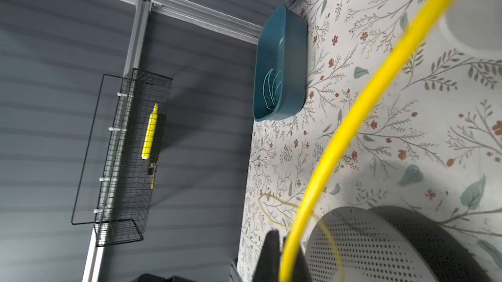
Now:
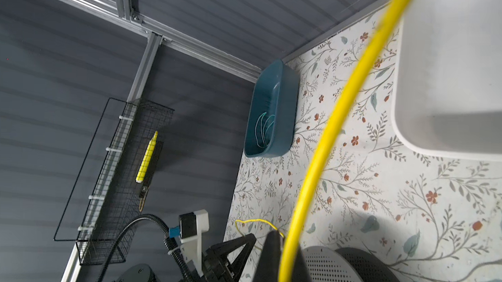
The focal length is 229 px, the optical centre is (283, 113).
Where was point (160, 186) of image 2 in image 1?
[171, 162]
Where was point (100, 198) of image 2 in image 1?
[112, 179]
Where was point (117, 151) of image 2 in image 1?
[122, 130]
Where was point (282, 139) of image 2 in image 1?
[292, 96]
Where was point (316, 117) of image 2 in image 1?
[331, 62]
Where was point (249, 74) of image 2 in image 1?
[251, 35]
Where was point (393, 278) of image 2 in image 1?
[448, 238]
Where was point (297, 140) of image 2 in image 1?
[310, 94]
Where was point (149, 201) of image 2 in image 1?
[159, 179]
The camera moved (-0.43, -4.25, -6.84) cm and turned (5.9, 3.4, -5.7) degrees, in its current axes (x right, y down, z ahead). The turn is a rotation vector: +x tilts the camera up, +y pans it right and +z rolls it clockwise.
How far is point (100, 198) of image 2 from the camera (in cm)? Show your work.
In image 1: (112, 179)
Lens distortion: small, but non-square pixels can throw off triangulation
Estimated depth ≈ 62.2 cm
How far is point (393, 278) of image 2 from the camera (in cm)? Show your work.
In image 1: (448, 238)
Lens distortion: small, but non-square pixels can throw off triangulation
Estimated depth ≈ 28.0 cm
